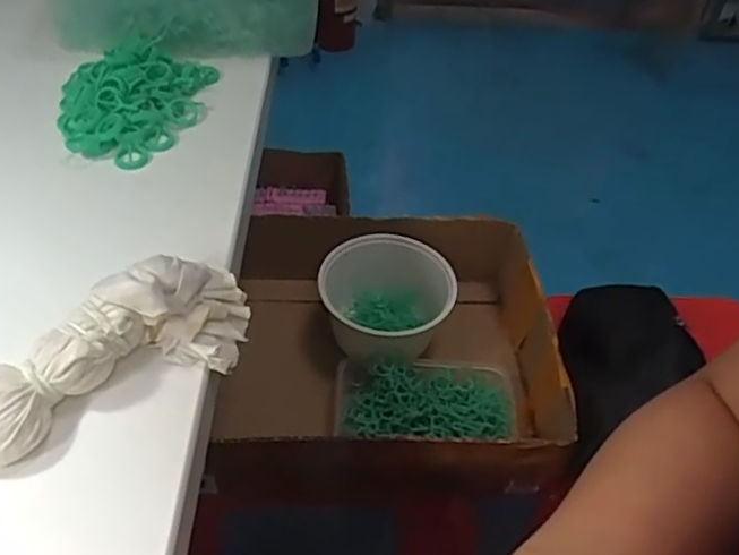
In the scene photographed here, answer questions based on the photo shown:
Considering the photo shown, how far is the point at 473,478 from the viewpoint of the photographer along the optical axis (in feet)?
1.940

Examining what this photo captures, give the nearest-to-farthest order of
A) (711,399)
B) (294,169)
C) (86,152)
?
1. (711,399)
2. (86,152)
3. (294,169)

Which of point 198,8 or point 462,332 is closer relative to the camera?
point 198,8

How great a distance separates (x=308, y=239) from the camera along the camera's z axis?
2.413 ft

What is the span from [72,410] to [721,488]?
1.033 feet

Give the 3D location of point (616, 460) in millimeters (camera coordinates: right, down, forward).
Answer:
(115, 86, 320)

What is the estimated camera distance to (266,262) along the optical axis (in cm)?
75.6

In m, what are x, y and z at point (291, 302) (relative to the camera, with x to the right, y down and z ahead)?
(-0.089, 0.029, 0.760)

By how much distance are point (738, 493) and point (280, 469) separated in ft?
1.186

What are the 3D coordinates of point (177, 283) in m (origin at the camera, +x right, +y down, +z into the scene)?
(-0.102, 0.003, 0.353)

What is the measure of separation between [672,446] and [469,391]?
0.330 m

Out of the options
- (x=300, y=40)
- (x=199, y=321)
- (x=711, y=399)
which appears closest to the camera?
(x=711, y=399)

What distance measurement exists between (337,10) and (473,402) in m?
1.987

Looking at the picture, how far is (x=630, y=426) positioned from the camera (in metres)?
0.338

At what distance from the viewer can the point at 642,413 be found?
0.343m

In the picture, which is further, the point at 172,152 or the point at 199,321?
the point at 172,152

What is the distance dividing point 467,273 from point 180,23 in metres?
0.406

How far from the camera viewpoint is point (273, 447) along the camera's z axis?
536 mm

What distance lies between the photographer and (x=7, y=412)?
314 mm

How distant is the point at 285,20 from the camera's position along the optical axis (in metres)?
0.595

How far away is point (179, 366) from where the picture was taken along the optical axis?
1.214 ft

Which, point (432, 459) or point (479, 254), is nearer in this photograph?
point (432, 459)

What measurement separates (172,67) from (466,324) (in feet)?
1.345
